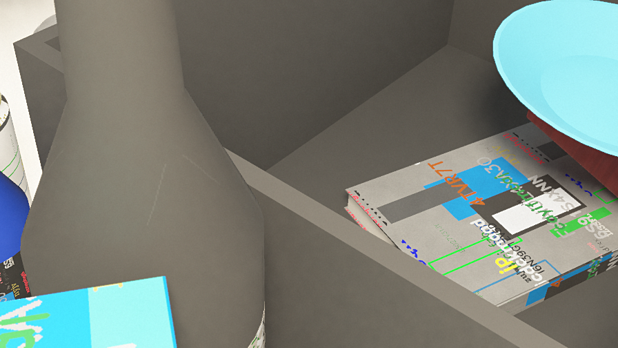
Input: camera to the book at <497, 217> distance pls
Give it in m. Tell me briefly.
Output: Looks like 0.518 metres.
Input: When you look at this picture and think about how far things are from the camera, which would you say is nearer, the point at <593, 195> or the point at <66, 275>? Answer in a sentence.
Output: The point at <66, 275> is the nearer one.
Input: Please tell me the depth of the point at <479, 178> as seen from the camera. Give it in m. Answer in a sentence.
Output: I'd say 0.547 metres.
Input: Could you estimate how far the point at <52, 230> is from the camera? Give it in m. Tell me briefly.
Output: 0.234 metres, roughly.
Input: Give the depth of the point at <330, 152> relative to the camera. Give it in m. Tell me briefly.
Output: Somewhere near 0.591 metres.
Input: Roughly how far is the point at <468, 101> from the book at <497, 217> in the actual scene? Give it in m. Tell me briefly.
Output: Close to 0.153 metres.
